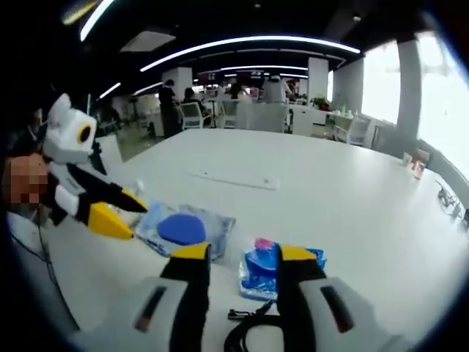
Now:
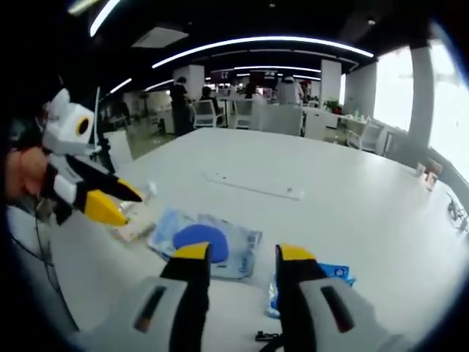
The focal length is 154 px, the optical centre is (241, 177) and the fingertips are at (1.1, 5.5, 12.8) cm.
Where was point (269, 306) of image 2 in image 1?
[240, 285]
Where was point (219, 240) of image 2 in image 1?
[198, 227]
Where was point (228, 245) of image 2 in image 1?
[205, 231]
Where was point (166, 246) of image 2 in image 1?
[151, 233]
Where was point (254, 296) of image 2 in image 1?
[225, 275]
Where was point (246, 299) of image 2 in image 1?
[218, 278]
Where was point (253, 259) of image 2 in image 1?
[226, 241]
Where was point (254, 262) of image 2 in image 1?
[227, 244]
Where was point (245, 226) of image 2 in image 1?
[221, 214]
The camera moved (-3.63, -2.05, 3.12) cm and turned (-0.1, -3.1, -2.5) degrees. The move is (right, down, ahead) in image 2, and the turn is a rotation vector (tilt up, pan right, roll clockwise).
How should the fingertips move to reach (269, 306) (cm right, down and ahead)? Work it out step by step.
Same point in image 1: (240, 285)
Lens distortion: too large to triangulate
Depth by eye ≈ 15.8 cm
Right of the camera ≈ 4.0 cm
Down from the camera ≈ 18.3 cm
Offset = (right, down, depth) − fingertips = (4.0, 18.3, 15.8) − (1.1, 5.5, 12.8) = (2.9, 12.8, 3.0) cm
Would closing now pinch that exact spot? no
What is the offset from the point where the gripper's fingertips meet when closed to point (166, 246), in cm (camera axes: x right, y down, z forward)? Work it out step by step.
Same point in image 1: (151, 233)
Lens distortion: significant, but it mostly cancels in the depth
With the camera's turn undone = (151, 233) rotated by (0.1, 3.1, 2.5) degrees = (160, 227)
Shift in y = 227 − 246 = -19 px
Pixels from centre = 227 − 177 = 50 px
Depth = (focal length × move down − pixels from centre × move ahead) / shift = (154 × (-2.05) − 50 × 3.12) / (-19) = (-315.7 − 156) / (-19) = -471.7 / (-19) = 24.8 cm
Right of the camera ≈ -14.2 cm
Down from the camera ≈ 13.0 cm
Offset = (right, down, depth) − fingertips = (-14.2, 13.0, 24.8) − (1.1, 5.5, 12.8) = (-15.3, 7.5, 12.0) cm
Would closing now pinch that exact spot? no
